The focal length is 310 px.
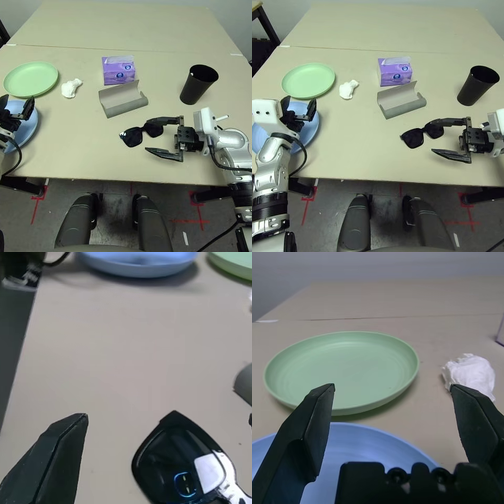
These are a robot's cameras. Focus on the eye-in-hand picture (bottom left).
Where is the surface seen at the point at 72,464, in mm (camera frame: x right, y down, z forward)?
(-18, 29, 103)

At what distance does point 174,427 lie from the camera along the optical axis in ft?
0.665

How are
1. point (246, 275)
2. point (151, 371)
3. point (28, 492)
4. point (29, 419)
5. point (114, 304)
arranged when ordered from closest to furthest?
point (28, 492) < point (29, 419) < point (151, 371) < point (114, 304) < point (246, 275)

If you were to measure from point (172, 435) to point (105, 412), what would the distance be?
0.060 meters

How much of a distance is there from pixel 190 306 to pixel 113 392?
0.612ft

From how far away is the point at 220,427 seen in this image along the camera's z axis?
0.238 m

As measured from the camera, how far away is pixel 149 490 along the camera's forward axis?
184 mm

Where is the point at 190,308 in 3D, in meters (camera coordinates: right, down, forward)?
(0.078, -0.083, 0.381)

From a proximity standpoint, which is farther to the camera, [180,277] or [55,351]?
[180,277]

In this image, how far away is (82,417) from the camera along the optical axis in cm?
11.7

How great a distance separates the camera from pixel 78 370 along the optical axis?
0.272 meters

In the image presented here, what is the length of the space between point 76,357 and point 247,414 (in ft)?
0.510

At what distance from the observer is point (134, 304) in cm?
37.2

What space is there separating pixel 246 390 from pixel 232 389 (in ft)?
0.055

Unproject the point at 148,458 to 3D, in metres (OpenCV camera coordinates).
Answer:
(0.014, 0.051, 0.195)

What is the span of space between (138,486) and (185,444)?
4.0cm

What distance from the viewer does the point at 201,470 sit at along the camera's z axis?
0.600 ft

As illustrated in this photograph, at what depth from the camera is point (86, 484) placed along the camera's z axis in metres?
0.191

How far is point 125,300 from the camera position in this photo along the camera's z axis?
14.87 inches

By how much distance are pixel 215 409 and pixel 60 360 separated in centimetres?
14.0

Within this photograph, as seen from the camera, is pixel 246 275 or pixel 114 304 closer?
pixel 114 304

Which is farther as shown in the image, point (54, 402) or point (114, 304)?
point (114, 304)

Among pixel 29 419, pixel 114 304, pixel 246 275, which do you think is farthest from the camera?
pixel 246 275
